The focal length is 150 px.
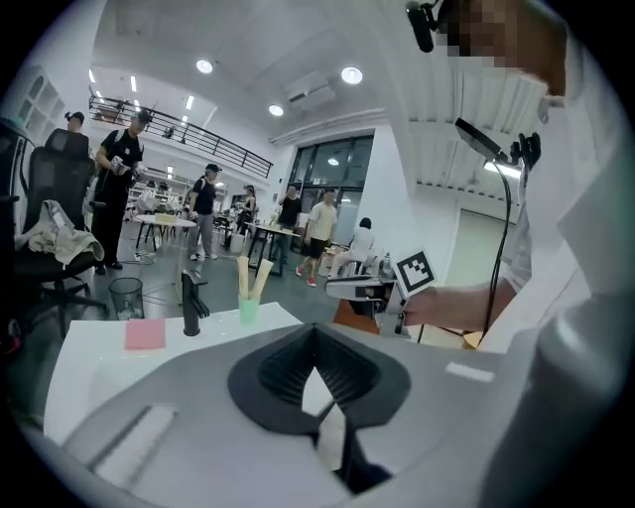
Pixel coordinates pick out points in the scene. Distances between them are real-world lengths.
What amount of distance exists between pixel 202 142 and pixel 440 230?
803.7 cm

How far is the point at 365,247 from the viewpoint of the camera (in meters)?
2.72

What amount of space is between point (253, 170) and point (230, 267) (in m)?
5.32

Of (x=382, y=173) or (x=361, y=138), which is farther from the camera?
(x=361, y=138)

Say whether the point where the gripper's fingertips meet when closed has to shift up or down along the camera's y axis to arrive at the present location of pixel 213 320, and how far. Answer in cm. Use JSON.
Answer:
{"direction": "down", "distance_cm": 16.2}

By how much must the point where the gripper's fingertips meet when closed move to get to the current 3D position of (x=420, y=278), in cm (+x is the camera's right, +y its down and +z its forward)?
(15.9, -1.1, 9.6)

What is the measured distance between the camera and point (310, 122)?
4.82 m

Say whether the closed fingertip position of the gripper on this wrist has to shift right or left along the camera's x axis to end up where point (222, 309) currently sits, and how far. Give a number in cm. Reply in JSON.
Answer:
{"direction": "left", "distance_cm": 83.0}

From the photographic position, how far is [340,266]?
300.1 cm

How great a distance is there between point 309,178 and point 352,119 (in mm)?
2623

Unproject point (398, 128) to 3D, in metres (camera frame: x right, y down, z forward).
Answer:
(1.034, -1.519, 1.384)

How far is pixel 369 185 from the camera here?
12.105 feet

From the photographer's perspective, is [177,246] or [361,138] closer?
[177,246]

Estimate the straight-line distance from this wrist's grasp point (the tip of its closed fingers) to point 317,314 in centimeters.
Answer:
165.8

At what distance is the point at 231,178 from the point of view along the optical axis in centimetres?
533.1

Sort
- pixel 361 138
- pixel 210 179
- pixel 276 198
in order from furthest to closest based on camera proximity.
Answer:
pixel 276 198 > pixel 361 138 > pixel 210 179

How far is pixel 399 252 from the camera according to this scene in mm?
3250

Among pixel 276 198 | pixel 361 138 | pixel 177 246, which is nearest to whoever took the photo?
pixel 177 246

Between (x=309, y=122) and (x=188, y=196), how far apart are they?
18.353ft

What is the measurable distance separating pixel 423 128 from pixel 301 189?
188.97 inches

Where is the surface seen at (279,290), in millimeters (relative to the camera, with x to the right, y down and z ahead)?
(-477, 527, 1978)

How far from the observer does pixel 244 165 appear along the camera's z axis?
542.8 cm

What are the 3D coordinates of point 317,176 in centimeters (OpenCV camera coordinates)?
(10.4, -287.0, 531.1)

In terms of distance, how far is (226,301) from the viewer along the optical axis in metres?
1.32

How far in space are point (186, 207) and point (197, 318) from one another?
2241 millimetres

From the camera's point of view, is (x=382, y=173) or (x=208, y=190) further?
(x=382, y=173)

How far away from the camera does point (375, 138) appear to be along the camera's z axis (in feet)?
11.72
